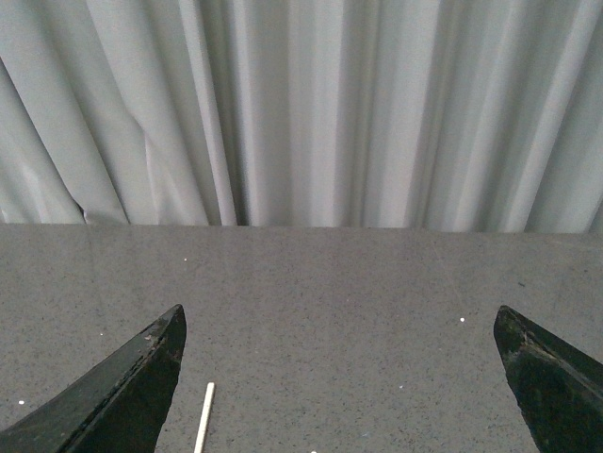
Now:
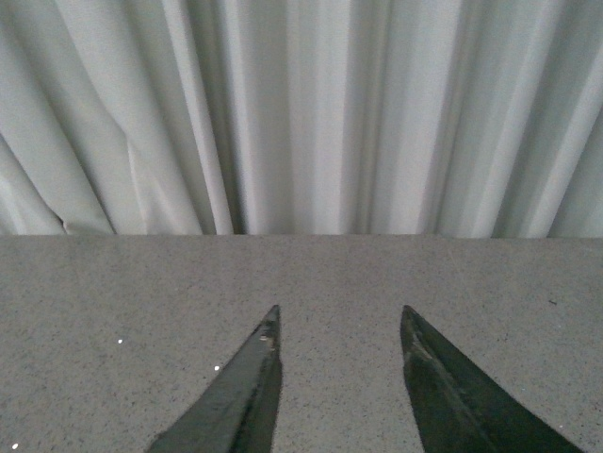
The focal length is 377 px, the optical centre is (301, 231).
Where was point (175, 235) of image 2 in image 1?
[184, 225]
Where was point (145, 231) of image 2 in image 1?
[157, 222]
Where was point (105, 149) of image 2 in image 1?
[124, 145]
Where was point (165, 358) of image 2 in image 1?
hidden
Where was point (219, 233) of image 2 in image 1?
[224, 224]
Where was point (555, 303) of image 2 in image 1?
[523, 285]
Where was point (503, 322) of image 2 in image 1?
[475, 299]
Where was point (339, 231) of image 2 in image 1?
[333, 224]
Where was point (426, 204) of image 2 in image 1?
[412, 199]
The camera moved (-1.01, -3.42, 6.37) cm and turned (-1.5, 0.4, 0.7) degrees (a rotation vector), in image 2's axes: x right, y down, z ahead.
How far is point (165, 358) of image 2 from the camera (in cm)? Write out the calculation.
Same point in image 1: hidden, so can't triangulate
Depth ≈ 43.0 cm
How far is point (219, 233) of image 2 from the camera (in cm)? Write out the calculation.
Same point in image 1: (224, 224)
Lens distortion: small
Corrected for the turn = (224, 224) rotated by (1.5, -0.4, -0.7) degrees = (221, 215)
Parallax in y = 215 - 233 = -18 px
Pixels from centre = 215 - 231 = -16 px
Depth = (focal length * move down - pixels from centre * move ahead) / parallax = (377 * (-3.42) - (-16) * 6.37) / (-18) = (-1289.34 - (-101.92)) / (-18) = -1187.42 / (-18) = 66.0 cm
